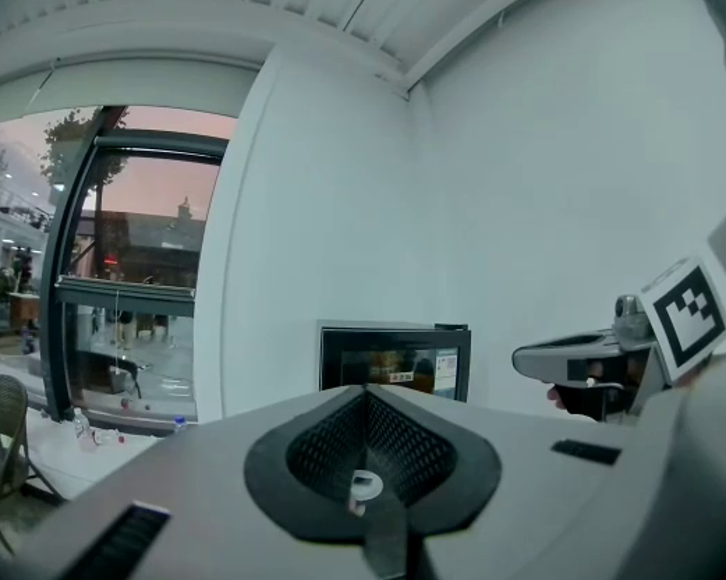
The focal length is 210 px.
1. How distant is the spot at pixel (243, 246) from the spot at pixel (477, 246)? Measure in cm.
Roughly 96.6 centimeters.
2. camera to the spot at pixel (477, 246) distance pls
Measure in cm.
The camera is 86.6 centimeters from the spot at pixel (477, 246).
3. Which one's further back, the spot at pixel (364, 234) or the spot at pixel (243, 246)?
The spot at pixel (364, 234) sits farther back.
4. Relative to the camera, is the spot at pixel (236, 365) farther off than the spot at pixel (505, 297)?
No
